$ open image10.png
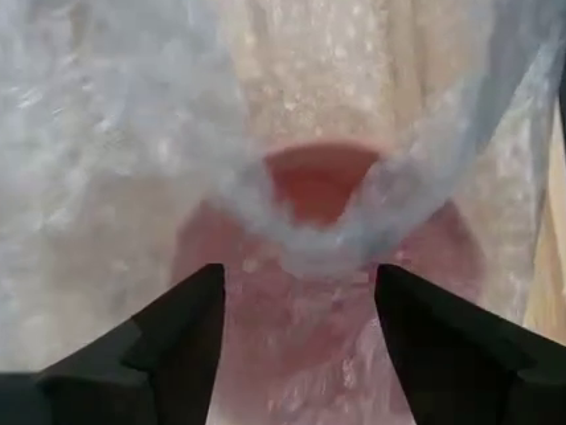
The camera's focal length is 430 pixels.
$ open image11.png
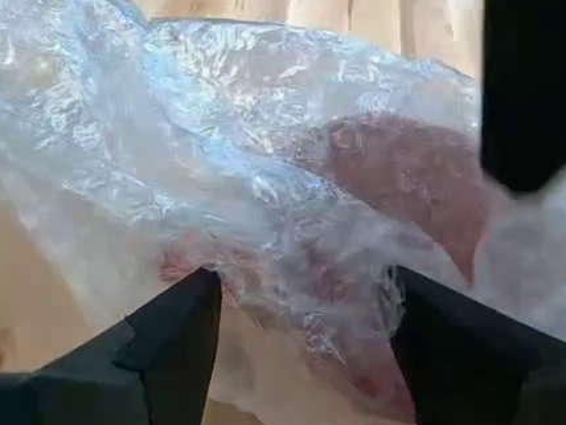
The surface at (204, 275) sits 3.8 in from the camera.
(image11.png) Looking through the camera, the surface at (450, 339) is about 3.0 in away.
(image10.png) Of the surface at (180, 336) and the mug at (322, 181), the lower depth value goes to the surface at (180, 336).
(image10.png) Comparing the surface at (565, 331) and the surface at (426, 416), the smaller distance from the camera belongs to the surface at (426, 416).
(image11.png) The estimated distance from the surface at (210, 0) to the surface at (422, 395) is 9.8 in.
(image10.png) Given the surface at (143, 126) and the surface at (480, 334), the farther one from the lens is the surface at (143, 126).
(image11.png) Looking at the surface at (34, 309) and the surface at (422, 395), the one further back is the surface at (34, 309).
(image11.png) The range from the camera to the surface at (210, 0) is 10.2 in.
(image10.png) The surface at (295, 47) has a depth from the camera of 8.6 in.
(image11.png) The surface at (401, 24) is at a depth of 10.9 in.
